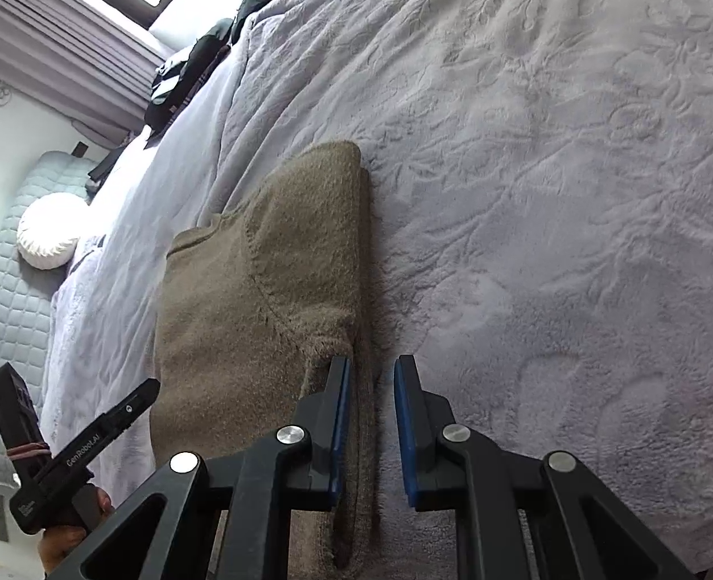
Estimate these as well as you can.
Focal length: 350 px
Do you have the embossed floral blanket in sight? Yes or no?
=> Yes.
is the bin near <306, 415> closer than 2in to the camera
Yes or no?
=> I can't find the bin in this picture.
